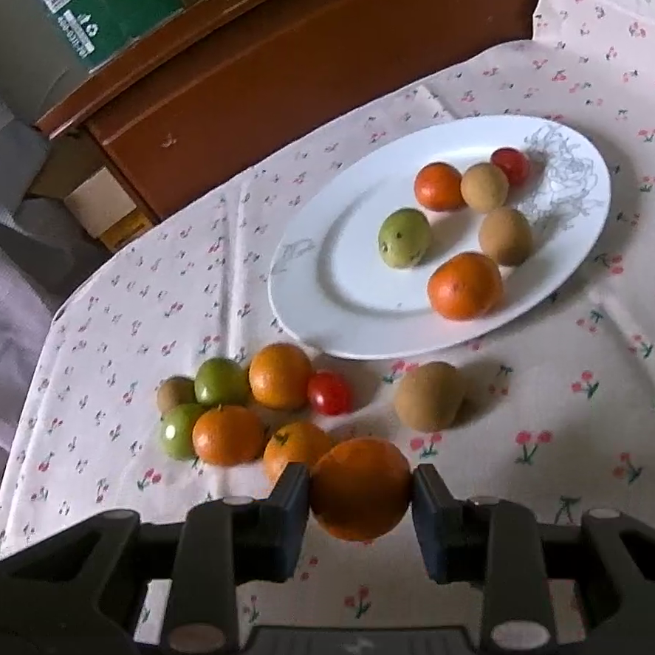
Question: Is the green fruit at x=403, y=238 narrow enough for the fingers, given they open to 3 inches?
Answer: yep

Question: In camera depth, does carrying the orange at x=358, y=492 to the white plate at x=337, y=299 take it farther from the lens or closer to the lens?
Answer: farther

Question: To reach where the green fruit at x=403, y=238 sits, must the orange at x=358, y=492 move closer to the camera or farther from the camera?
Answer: farther

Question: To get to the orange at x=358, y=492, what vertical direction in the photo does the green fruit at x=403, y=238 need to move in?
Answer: down

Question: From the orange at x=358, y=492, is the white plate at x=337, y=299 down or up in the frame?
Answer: up

